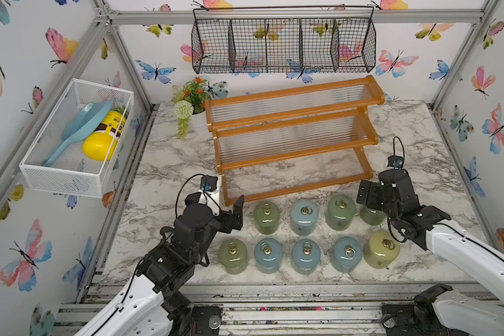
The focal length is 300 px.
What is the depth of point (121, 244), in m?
0.882
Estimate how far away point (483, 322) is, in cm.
52.6
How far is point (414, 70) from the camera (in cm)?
114.0
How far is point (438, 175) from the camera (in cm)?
103.7
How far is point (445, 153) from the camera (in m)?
1.089
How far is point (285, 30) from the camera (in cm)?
96.8
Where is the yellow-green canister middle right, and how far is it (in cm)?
(384, 246), 78.7 cm
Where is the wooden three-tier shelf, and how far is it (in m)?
(311, 137), 0.944 m
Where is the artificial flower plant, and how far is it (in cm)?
(196, 91), 105.8 cm
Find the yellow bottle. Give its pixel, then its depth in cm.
(101, 145), 71.2 cm
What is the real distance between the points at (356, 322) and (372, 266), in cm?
14.7
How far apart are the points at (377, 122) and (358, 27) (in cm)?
39.6
